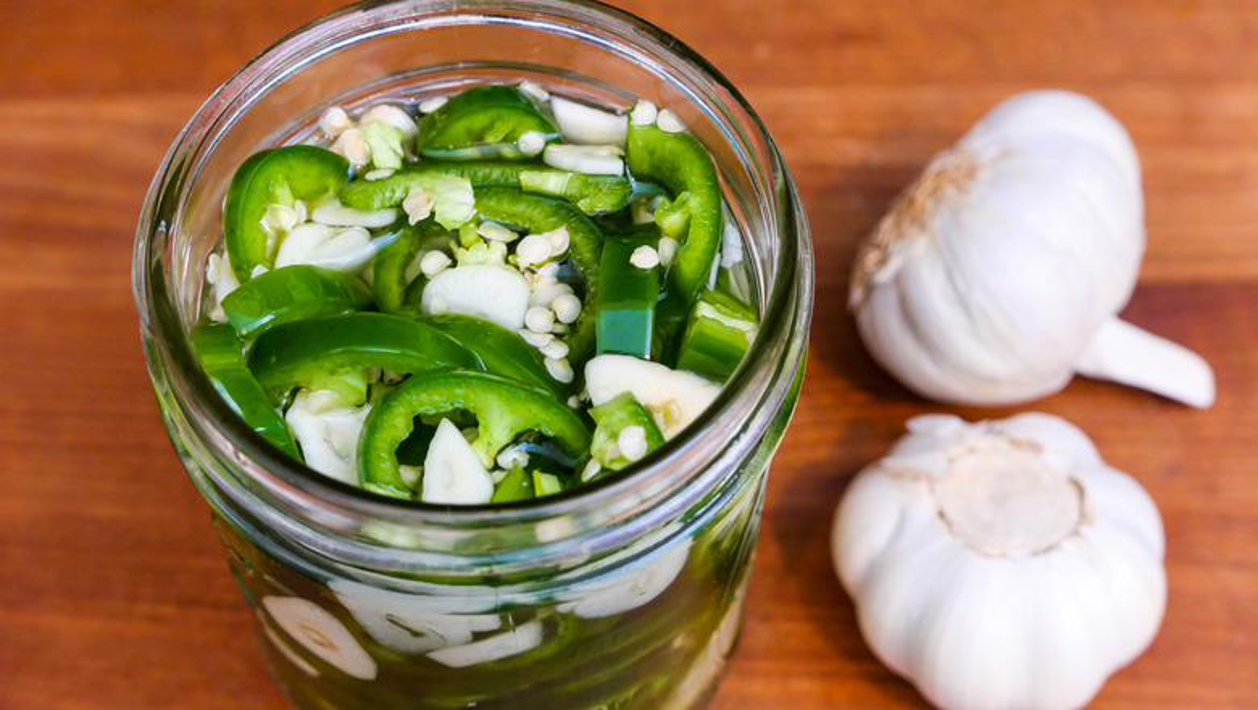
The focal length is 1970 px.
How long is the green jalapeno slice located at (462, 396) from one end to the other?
I'd guess 27 mm.
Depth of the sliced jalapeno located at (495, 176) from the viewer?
The depth is 276 mm.
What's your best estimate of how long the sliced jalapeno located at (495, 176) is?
Roughly 41 mm.
